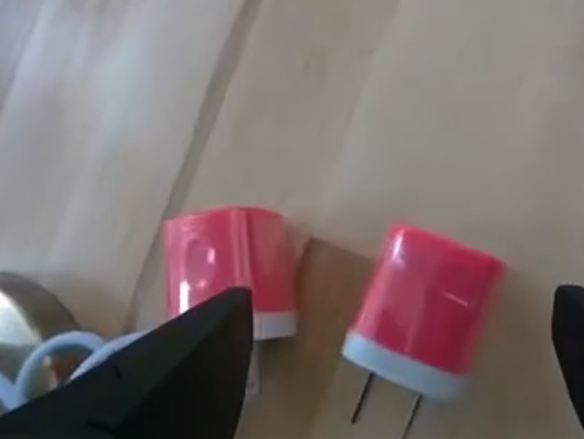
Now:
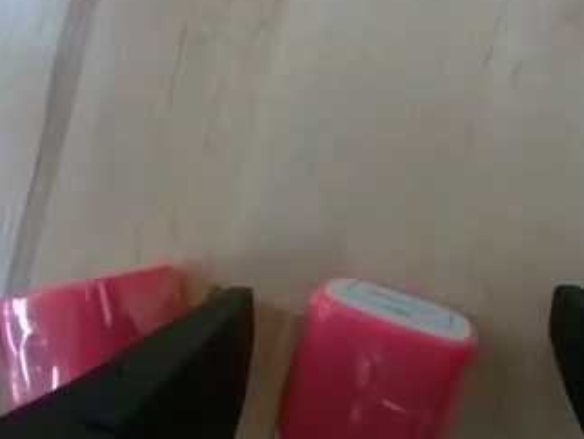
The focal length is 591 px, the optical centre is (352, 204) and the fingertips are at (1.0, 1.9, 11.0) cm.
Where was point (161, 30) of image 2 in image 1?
[292, 55]
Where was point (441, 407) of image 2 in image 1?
[480, 304]
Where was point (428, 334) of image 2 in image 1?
[474, 251]
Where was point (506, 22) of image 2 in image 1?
[539, 58]
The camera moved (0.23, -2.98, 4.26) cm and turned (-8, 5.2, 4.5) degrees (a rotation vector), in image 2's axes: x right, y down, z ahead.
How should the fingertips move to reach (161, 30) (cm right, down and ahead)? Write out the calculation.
Match in image 1: (292, 55)
Lens distortion: small
Corrected for the turn = (292, 55) rotated by (8, -5.2, -4.5) degrees = (217, -32)
Shift in y = -32 − 30 = -62 px
Pixels from centre = -32 − 204 = -236 px
Depth = (focal length × move down − pixels from centre × move ahead) ÷ shift = (591 × (-2.98) − (-236) × 4.26) ÷ (-62) = (-1761.18 − (-1005.36)) ÷ (-62) = -755.82 ÷ (-62) = 12.2 cm
Right of the camera = (x − centre x) × depth ÷ focal length = (161 − 352) × 12.2 ÷ 591 = -3.9 cm
Down from the camera = (y − centre y) × depth ÷ focal length = (30 − 204) × 12.2 ÷ 591 = -3.6 cm
Offset = (right, down, depth) − fingertips = (-3.9, -3.6, 12.2) − (1.0, 1.9, 11.0) = (-4.9, -5.5, 1.2) cm
Is that point where the fingertips would close? no
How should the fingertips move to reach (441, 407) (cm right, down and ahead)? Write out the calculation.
Match in image 1: (480, 304)
Lens distortion: small
Corrected for the turn = (480, 304) rotated by (8, -5.2, -4.5) degrees = (428, 212)
Shift in y = 212 − 407 = -195 px
Pixels from centre = 212 − 204 = 8 px
Depth = (focal length × move down − pixels from centre × move ahead) ÷ shift = (591 × (-2.98) − 8 × 4.26) ÷ (-195) = (-1761.18 − 34.08) ÷ (-195) = -1795.26 ÷ (-195) = 9.2 cm
Right of the camera = (x − centre x) × depth ÷ focal length = (441 − 352) × 9.2 ÷ 591 = 1.4 cm
Down from the camera = (y − centre y) × depth ÷ focal length = (407 − 204) × 9.2 ÷ 591 = 3.2 cm
Offset = (right, down, depth) − fingertips = (1.4, 3.2, 9.2) − (1.0, 1.9, 11.0) = (0.4, 1.3, -1.8) cm
Is that point where the fingertips would close? yes
